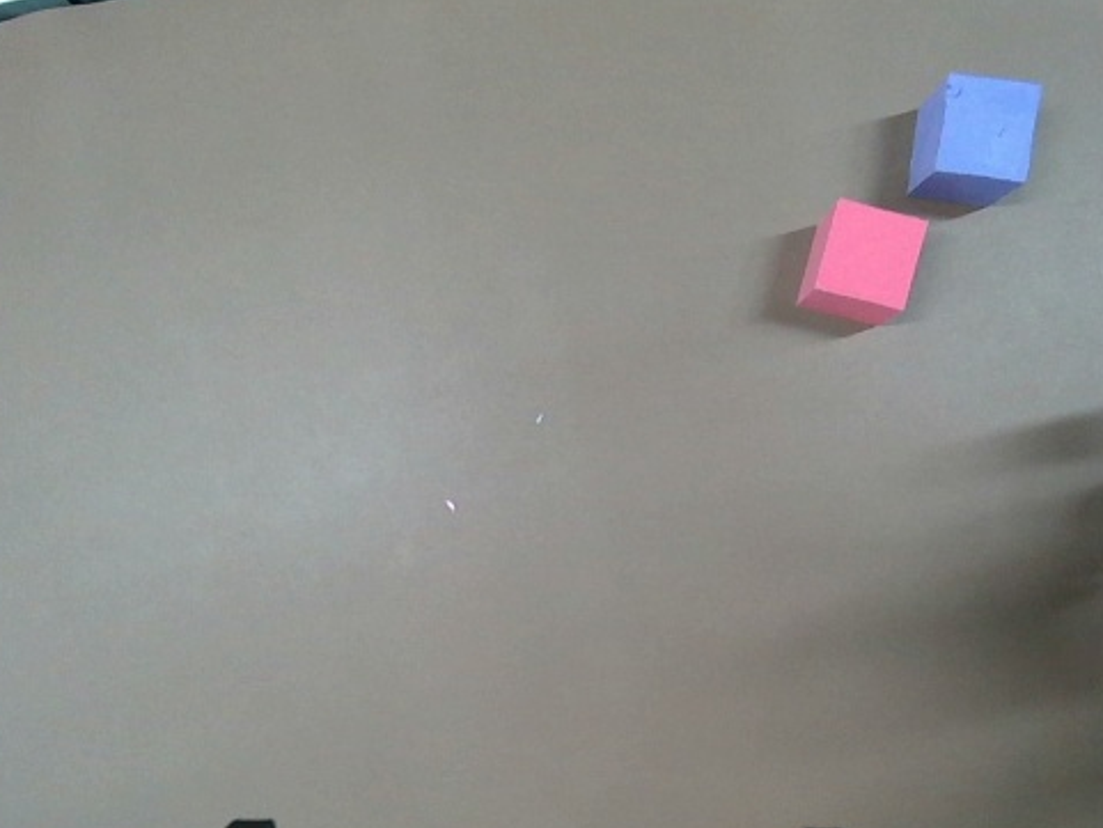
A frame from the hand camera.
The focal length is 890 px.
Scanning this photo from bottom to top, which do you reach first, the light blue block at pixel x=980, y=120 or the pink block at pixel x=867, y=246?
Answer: The pink block
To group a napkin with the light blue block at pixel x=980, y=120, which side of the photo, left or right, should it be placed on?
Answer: Right
